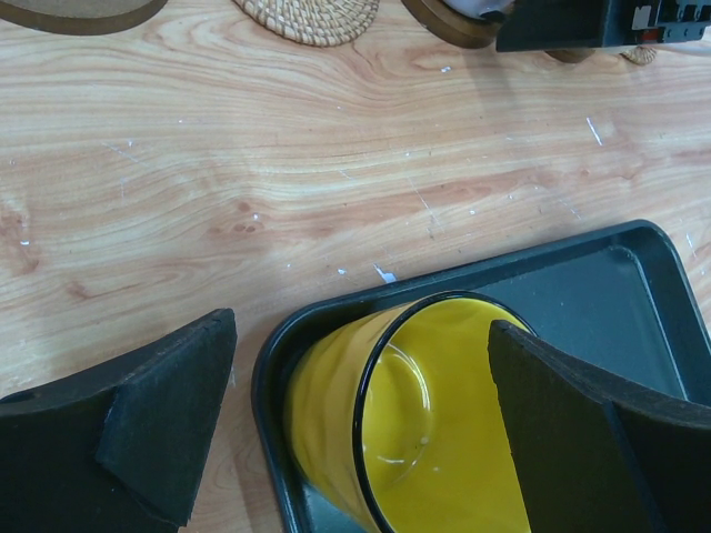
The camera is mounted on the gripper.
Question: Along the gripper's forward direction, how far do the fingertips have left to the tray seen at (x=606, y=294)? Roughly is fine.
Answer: 5 inches

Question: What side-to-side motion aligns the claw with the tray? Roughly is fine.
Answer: 7 inches right

